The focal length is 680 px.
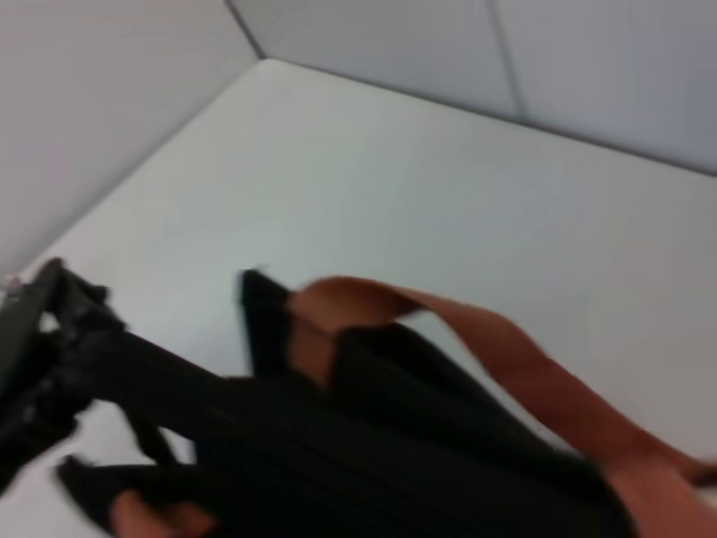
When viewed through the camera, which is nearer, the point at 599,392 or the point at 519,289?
the point at 599,392

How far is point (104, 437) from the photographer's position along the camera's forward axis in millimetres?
529

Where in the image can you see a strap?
(503,349)

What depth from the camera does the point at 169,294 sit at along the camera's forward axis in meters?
0.61

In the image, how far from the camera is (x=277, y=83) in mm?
767

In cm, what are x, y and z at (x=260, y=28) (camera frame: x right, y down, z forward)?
(-11.8, -27.1, 76.4)

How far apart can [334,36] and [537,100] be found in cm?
23.6

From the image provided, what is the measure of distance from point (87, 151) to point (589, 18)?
0.57 m

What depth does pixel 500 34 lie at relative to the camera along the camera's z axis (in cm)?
49.3

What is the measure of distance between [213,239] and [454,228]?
0.24m

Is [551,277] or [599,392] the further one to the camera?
[551,277]

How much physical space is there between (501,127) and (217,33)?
41.0 centimetres

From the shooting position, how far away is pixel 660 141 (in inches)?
18.23

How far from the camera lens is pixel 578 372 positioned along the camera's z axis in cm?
39.8

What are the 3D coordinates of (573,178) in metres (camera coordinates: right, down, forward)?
(0.149, -0.066, 0.492)

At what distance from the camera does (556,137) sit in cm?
52.4

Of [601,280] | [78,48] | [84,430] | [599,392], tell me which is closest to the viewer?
[599,392]

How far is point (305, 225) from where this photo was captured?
1.927ft
